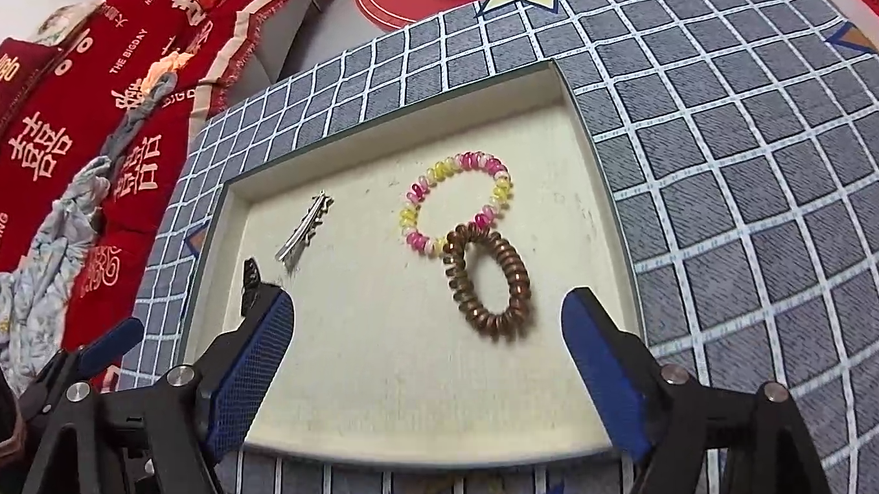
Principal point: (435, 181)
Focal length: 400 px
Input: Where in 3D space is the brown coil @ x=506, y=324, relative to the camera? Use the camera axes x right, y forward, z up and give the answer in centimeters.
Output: [3.8, 18.0, -6.4]
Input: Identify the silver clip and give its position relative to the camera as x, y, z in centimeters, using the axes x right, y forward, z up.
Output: [-9.1, 27.9, -3.5]
